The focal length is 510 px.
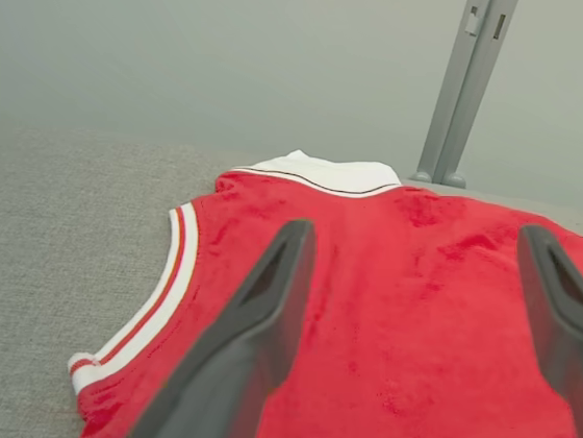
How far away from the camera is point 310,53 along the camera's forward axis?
0.643 meters

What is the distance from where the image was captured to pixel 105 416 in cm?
20.3

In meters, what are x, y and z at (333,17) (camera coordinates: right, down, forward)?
(0.050, -0.243, 0.618)

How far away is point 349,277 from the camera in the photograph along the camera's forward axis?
0.291 m

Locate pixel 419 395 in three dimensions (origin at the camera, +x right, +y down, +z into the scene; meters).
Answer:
(0.058, 0.082, 0.230)

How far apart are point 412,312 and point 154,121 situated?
502mm

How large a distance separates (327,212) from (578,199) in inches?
22.92

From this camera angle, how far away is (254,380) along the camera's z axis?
81 mm

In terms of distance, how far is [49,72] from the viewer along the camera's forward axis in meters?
0.634

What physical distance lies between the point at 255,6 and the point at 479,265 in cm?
43.6

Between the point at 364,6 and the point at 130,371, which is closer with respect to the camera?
the point at 130,371

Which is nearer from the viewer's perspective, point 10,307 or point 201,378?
point 201,378

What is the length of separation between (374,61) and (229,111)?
19.5cm

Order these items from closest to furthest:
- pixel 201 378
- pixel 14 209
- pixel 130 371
pixel 201 378
pixel 130 371
pixel 14 209

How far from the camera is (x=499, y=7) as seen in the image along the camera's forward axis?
2.006 ft

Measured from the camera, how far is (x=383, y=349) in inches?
9.87

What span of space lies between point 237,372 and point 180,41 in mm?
606

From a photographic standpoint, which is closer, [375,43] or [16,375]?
[16,375]

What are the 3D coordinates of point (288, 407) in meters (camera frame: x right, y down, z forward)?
(-0.001, 0.077, 0.216)

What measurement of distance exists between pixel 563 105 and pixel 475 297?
515 mm

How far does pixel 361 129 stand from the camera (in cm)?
70.4

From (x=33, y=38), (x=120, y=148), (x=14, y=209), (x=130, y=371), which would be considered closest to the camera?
(x=130, y=371)

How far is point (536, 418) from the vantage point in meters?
0.221
